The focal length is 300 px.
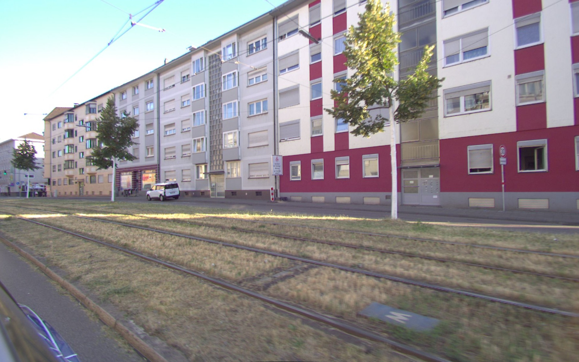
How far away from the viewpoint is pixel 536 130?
566 inches

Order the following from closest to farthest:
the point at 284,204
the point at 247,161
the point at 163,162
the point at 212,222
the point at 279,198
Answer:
the point at 212,222
the point at 284,204
the point at 279,198
the point at 247,161
the point at 163,162

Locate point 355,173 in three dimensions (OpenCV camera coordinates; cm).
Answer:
(486, -46, 2059)

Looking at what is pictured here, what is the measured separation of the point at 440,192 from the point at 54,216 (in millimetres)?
19086

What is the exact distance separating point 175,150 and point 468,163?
98.1 feet

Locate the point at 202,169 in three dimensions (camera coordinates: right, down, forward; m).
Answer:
(-9.25, -1.15, 33.67)

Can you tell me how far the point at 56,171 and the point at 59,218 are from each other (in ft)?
203

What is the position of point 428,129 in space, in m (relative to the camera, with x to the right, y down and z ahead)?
(11.14, -3.78, 23.27)

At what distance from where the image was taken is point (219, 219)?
10.4 metres

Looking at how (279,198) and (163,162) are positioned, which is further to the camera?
(163,162)

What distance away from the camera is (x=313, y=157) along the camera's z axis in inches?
904

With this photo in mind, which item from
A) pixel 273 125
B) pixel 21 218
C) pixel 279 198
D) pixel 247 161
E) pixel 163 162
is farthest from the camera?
pixel 163 162

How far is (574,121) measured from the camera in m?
13.5

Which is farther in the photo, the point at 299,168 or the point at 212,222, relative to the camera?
the point at 299,168

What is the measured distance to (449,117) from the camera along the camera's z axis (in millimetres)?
16822

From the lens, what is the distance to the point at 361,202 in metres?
20.3

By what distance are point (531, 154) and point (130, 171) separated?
43870 millimetres

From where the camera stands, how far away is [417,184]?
712 inches

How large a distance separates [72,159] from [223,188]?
41.2m

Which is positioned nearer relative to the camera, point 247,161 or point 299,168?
point 299,168

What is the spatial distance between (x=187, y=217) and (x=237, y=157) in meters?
16.9

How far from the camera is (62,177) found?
58467 mm

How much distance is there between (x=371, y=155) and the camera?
19.9m
